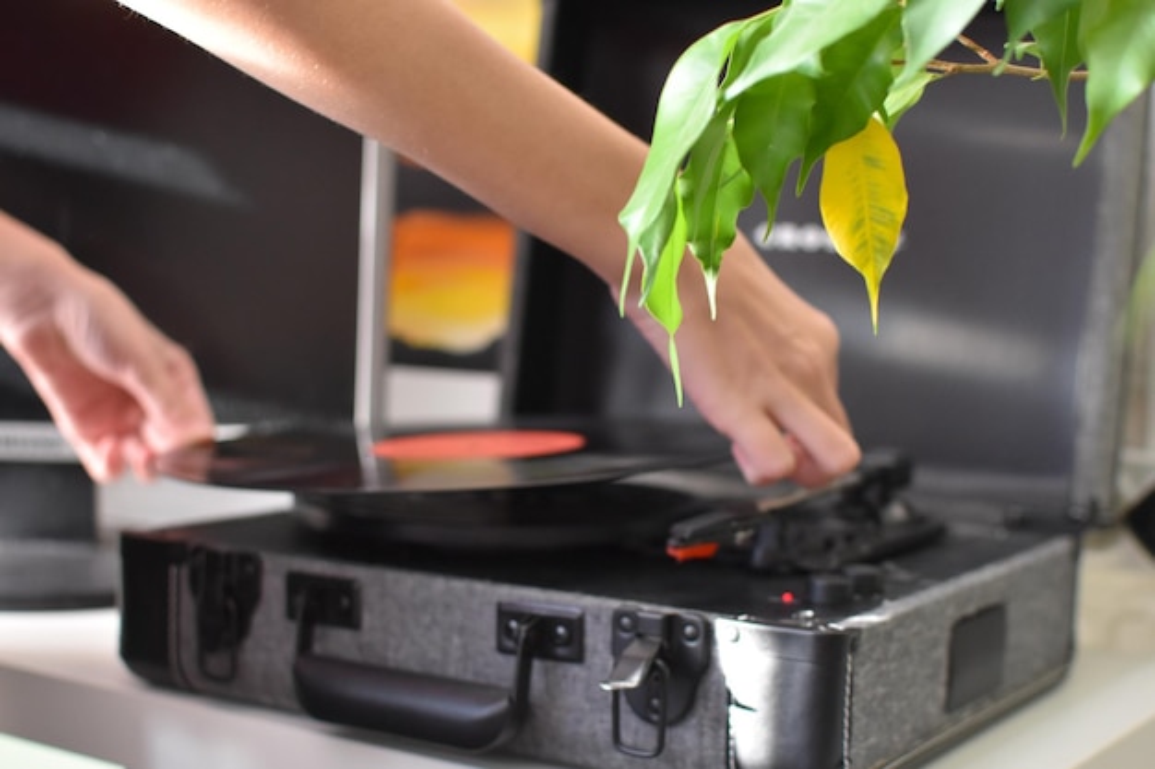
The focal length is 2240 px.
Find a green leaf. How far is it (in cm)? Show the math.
Position in the image: (678, 124)
Edges: (630, 251), (724, 24)
Size in pixels = √((724 - 630)² + (251 - 24)²) = 246 px
True size ≈ 7.8 cm
Depth = focal length × true size / size in pixels = 2240 × 7.8 / 246 = 71.0 cm
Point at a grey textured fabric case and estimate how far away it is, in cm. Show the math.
Position in the image: (565, 720)
Edges: (130, 624), (1067, 661)
Size in pixels = √((1067 - 130)² + (661 - 624)²) = 938 px
True size ≈ 40.8 cm
Depth = focal length × true size / size in pixels = 2240 × 40.8 / 938 = 97.4 cm
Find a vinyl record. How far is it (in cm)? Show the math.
Position in the image: (445, 458)
Edges: (157, 469), (727, 447)
Size in pixels = √((727 - 157)² + (469 - 447)²) = 570 px
True size ≈ 28.0 cm
Depth = focal length × true size / size in pixels = 2240 × 28.0 / 570 = 110.0 cm
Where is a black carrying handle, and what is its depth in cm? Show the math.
Position in the image: (410, 696)
Edges: (294, 679), (524, 712)
Size in pixels = √((524 - 294)² + (712 - 679)²) = 232 px
True size ≈ 10.1 cm
Depth = focal length × true size / size in pixels = 2240 × 10.1 / 232 = 97.5 cm
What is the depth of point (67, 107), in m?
1.33
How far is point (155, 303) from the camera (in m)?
1.38
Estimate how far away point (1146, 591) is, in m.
1.32
